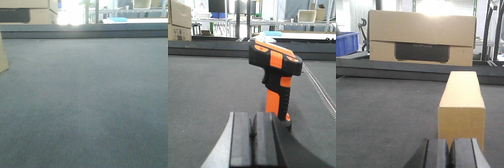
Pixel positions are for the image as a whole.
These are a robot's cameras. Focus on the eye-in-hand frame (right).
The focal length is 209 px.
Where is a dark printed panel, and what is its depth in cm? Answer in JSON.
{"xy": [421, 52], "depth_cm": 92.6}
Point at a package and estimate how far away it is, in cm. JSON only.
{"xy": [461, 114], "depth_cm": 23.5}
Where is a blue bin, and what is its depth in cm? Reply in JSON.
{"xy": [338, 42], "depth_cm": 147.4}
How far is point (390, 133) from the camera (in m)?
0.470
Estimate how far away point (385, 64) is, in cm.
91.0
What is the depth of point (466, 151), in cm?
10.1
